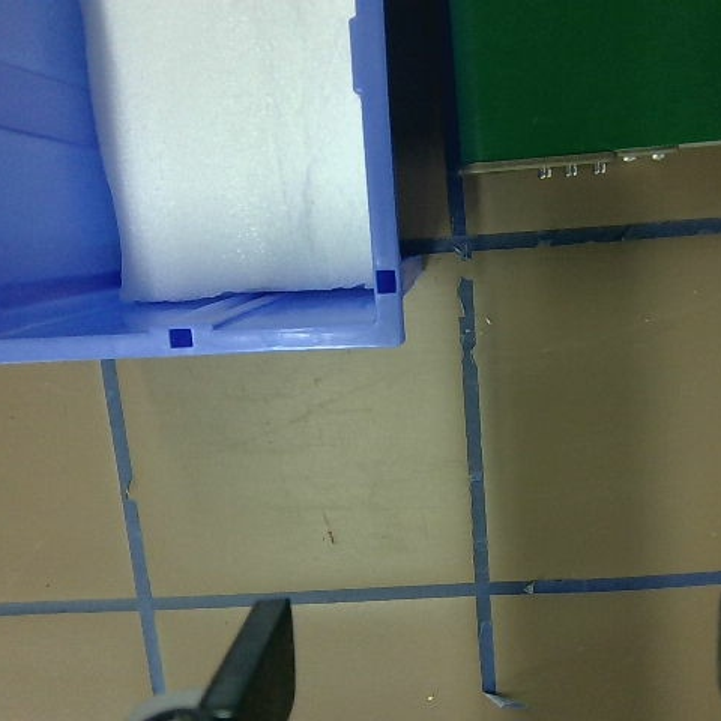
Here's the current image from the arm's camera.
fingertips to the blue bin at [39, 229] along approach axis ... 0.206 meters
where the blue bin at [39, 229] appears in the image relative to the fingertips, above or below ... above
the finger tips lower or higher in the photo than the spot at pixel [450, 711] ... higher
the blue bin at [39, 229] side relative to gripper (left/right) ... left
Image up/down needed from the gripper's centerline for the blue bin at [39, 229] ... up
